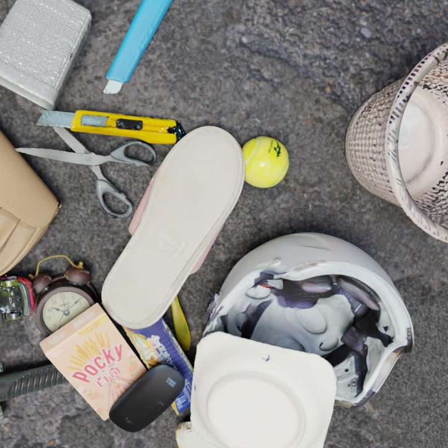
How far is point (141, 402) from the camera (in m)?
0.692
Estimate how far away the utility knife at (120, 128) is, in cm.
68.9
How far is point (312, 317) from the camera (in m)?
0.640
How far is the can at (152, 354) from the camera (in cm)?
73.9
